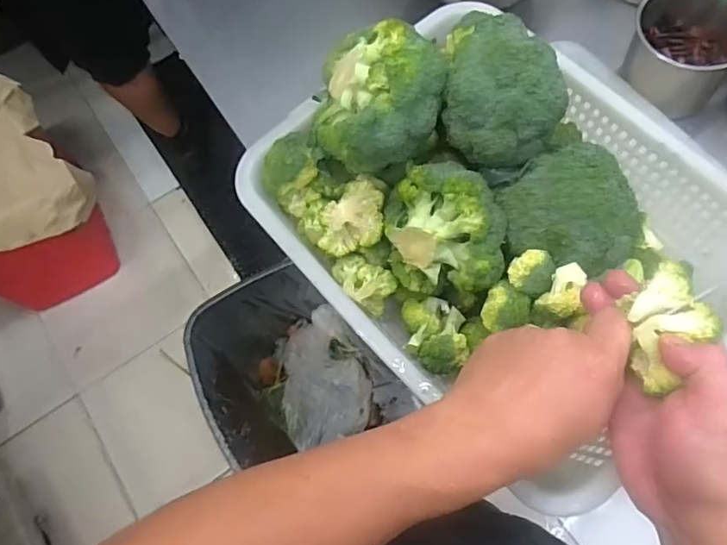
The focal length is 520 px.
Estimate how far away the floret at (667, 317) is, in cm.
31.1
